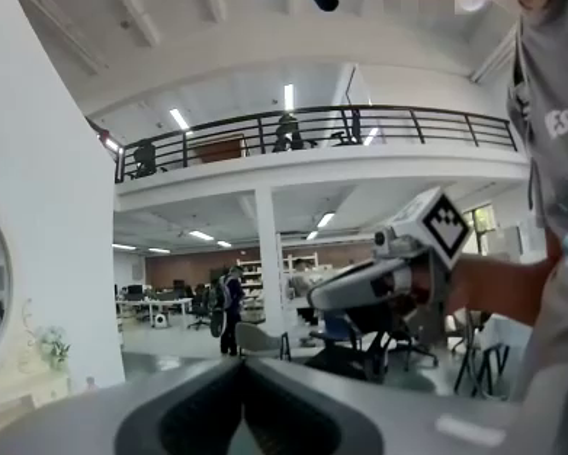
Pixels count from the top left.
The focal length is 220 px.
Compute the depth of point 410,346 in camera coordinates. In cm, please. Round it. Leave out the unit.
247
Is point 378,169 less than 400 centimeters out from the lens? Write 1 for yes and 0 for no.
1
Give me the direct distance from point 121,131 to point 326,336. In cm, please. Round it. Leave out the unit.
653
